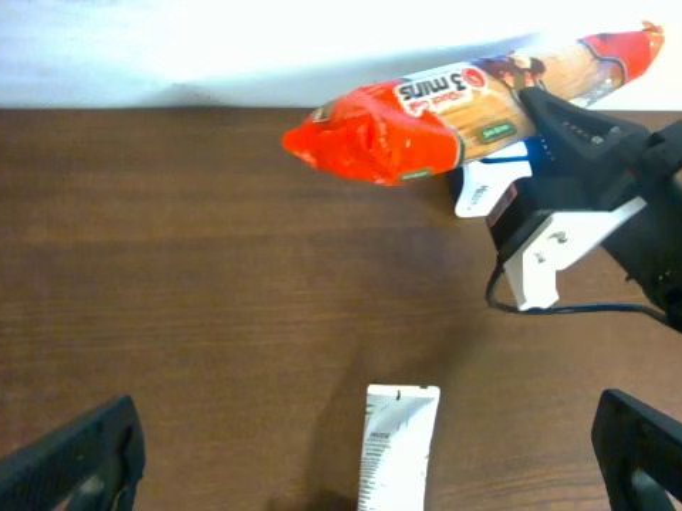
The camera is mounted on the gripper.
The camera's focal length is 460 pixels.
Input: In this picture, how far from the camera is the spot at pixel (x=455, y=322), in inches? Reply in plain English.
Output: 16.9in, roughly.
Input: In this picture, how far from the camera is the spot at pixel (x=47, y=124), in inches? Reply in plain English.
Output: 18.6in.
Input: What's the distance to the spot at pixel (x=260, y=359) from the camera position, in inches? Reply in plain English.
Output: Around 15.7in.
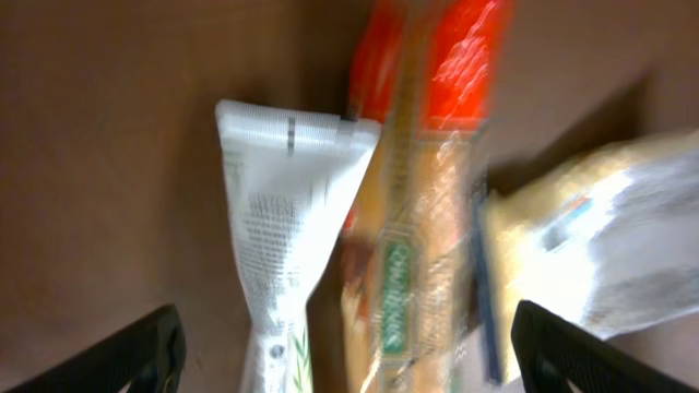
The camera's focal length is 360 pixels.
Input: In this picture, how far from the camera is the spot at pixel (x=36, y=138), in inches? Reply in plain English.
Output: 6.1in, roughly.
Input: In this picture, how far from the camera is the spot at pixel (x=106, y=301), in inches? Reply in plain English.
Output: 7.1in.
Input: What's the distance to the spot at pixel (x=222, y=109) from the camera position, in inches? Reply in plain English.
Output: Around 6.7in.
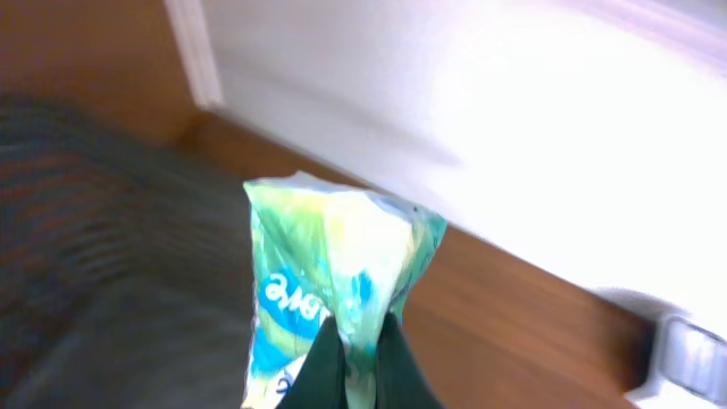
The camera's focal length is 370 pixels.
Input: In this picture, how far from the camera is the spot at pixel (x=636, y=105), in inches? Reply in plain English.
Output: 14.1in, roughly.
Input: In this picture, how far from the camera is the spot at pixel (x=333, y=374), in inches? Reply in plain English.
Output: 2.6in.
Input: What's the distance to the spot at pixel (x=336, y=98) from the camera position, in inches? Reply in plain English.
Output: Around 21.6in.
